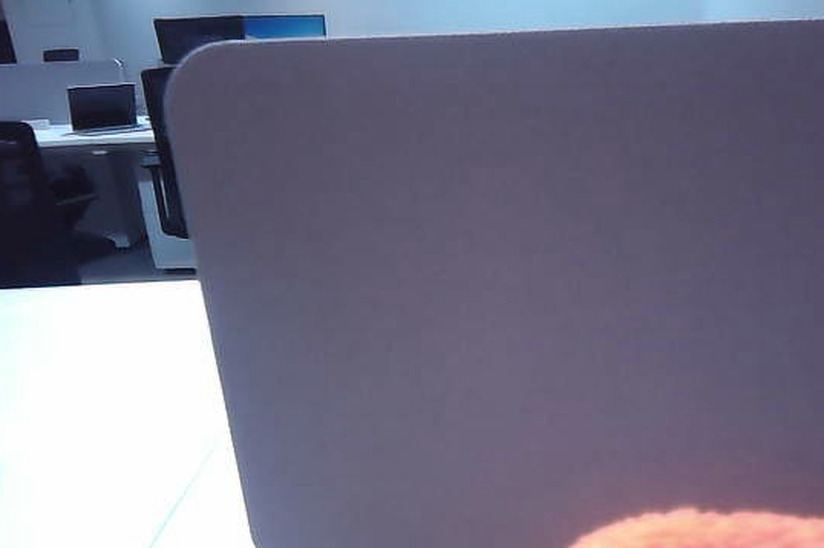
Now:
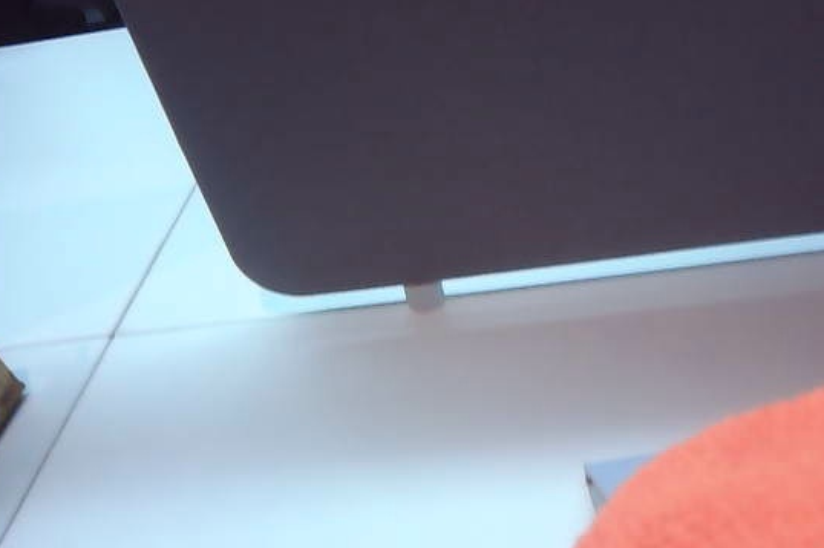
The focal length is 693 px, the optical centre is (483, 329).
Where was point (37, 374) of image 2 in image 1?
out of view
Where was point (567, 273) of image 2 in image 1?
out of view
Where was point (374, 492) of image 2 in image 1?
out of view
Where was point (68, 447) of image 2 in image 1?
out of view
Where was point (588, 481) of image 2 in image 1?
out of view
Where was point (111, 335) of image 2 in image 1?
out of view
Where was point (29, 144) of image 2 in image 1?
[62, 389]
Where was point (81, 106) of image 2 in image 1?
[115, 356]
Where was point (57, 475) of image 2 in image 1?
out of view
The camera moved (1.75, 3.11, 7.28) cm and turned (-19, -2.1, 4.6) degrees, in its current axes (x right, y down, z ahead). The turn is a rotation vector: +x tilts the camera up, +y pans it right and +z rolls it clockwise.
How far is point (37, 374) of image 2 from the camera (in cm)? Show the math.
In image 1: out of view, so can't triangulate
Depth by eye ≈ 42.5 cm
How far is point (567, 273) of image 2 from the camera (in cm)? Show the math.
In image 1: out of view, so can't triangulate
Depth by eye ≈ 43.2 cm
